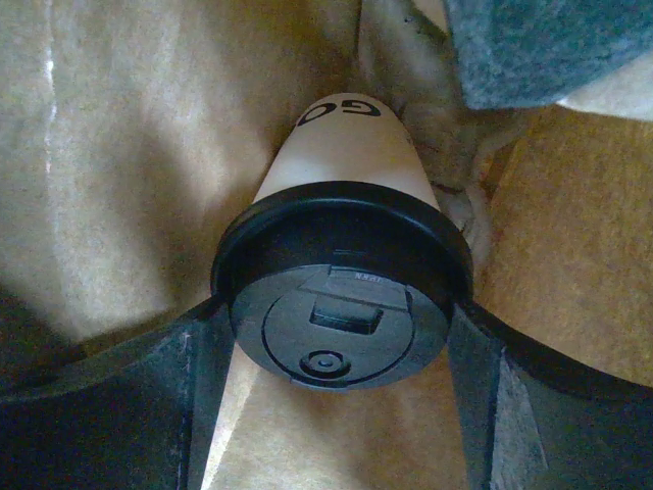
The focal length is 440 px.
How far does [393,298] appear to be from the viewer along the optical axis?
12.4 centimetres

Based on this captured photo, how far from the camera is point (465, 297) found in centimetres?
13.3

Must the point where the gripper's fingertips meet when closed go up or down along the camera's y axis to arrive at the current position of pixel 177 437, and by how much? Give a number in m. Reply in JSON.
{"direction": "down", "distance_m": 0.024}

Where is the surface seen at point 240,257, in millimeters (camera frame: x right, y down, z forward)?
(-26, 4, 135)

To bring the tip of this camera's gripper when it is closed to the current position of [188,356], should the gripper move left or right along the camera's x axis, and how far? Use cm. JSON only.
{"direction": "left", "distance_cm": 3.7}

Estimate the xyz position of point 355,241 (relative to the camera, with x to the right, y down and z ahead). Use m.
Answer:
(0.008, -0.001, 0.122)

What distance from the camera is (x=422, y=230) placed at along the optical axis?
126mm

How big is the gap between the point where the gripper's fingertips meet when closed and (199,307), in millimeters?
45

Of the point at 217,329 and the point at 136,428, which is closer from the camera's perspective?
the point at 136,428

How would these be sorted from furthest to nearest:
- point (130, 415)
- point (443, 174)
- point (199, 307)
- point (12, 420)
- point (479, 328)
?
point (443, 174)
point (199, 307)
point (479, 328)
point (130, 415)
point (12, 420)

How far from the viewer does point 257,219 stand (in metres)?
0.13

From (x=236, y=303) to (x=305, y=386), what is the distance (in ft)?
0.13

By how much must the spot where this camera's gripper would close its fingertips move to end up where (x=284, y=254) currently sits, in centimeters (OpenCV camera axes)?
(-1.6, -1.6, -2.5)

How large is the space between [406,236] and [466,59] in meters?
0.08

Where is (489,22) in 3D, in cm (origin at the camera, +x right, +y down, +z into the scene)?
(1.6, -2.2, 4.3)

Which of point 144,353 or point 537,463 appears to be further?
point 144,353

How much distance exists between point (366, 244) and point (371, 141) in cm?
5.2

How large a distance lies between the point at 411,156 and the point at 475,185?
10.2 cm

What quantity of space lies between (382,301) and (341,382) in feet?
0.13

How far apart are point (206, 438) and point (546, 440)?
89 millimetres

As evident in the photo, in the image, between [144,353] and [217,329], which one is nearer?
[144,353]

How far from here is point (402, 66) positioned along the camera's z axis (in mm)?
220

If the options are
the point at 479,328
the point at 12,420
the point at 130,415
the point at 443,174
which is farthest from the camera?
the point at 443,174

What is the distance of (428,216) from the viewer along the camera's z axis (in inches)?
5.04

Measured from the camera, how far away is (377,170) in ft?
0.46

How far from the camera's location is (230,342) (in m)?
0.14

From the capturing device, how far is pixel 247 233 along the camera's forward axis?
13.2 cm
